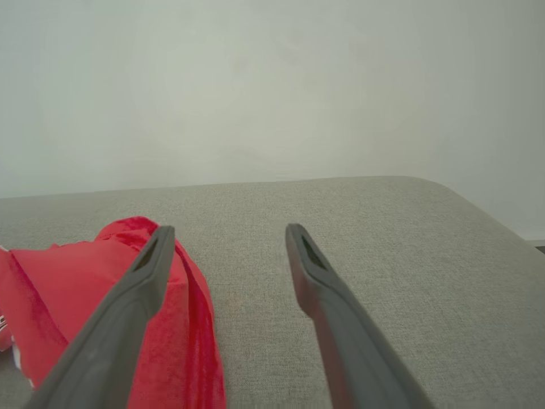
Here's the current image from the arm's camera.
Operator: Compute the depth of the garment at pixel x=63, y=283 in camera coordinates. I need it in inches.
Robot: 6
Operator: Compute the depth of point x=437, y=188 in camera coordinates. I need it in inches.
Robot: 19
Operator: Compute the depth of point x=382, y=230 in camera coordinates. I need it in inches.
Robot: 13
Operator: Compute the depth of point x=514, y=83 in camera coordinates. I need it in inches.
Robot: 24
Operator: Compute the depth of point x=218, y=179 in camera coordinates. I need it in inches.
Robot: 26
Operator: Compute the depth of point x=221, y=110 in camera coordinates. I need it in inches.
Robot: 23
